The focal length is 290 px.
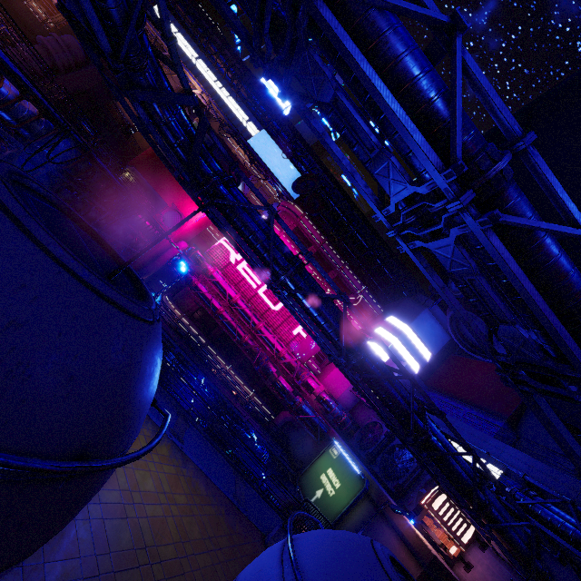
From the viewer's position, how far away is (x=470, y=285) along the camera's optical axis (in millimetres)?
6840

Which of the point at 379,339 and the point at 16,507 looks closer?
the point at 16,507

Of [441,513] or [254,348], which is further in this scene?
[254,348]

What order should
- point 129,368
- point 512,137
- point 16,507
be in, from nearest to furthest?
point 16,507 → point 129,368 → point 512,137

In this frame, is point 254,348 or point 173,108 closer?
point 173,108

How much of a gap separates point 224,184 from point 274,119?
152 ft

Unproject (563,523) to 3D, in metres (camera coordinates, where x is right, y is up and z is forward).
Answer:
(13.89, -11.85, 14.79)

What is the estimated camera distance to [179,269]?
42.4ft

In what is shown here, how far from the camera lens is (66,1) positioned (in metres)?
7.72

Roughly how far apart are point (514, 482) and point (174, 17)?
73.5 m

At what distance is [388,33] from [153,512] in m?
14.4

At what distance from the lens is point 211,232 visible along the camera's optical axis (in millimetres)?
70375

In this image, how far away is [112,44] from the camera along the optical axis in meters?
9.12

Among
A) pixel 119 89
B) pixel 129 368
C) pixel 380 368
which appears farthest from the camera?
pixel 380 368

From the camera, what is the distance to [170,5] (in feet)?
164

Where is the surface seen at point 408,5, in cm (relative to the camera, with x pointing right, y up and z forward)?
(205, 495, 505)

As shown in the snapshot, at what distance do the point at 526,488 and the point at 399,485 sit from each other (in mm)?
9514

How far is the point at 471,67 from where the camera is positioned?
5.52 m

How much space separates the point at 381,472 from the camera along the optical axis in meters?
26.9

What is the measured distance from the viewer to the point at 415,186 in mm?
5977

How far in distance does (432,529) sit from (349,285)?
31915 millimetres

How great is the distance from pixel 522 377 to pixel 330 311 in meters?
7.68

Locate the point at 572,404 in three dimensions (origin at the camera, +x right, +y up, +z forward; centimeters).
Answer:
(660, -267, 680)
